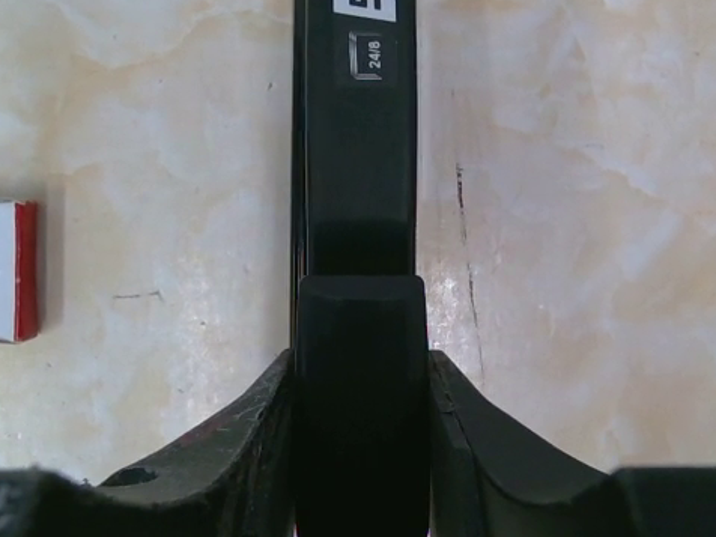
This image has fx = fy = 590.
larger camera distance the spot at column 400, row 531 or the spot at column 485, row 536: The spot at column 400, row 531
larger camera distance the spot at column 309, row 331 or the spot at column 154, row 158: The spot at column 154, row 158
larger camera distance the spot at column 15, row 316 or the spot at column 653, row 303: The spot at column 653, row 303
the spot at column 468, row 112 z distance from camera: 16.7 centimeters
